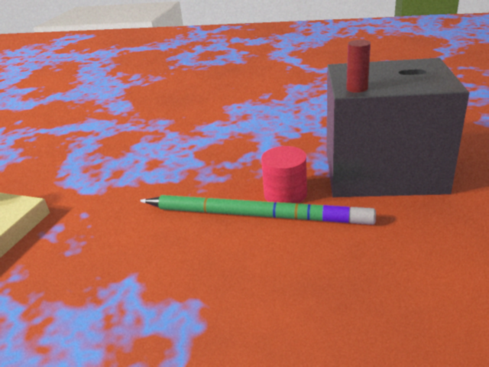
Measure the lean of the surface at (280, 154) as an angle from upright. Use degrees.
90°

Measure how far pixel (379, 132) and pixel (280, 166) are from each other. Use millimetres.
54 mm

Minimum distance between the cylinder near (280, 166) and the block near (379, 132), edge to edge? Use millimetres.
14 mm

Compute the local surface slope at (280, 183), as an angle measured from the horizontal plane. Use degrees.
90°

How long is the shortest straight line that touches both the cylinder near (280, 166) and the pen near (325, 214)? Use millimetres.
5 mm

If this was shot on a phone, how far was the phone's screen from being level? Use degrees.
57°

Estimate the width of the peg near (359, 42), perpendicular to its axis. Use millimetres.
11 mm

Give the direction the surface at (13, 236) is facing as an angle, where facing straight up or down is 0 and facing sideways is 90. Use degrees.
90°

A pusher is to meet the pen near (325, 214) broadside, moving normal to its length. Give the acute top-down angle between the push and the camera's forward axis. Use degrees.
13°

